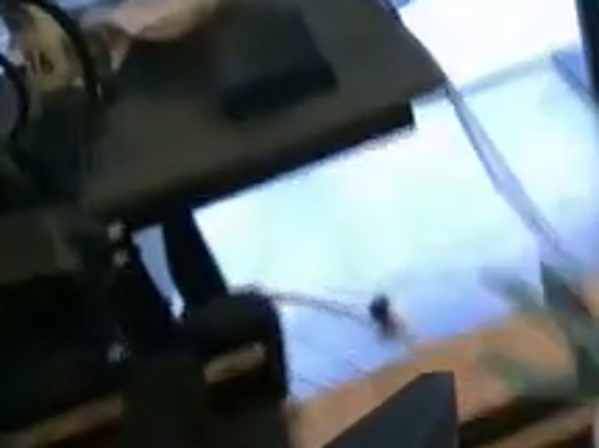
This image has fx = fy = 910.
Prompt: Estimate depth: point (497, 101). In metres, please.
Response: Depth: 2.998 metres.

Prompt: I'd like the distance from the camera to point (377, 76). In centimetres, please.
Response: Looks like 96.3 centimetres.

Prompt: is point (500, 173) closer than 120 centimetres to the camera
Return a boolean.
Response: false

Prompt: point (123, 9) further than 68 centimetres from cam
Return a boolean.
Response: true

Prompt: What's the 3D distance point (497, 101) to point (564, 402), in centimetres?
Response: Estimated: 243.2 centimetres.

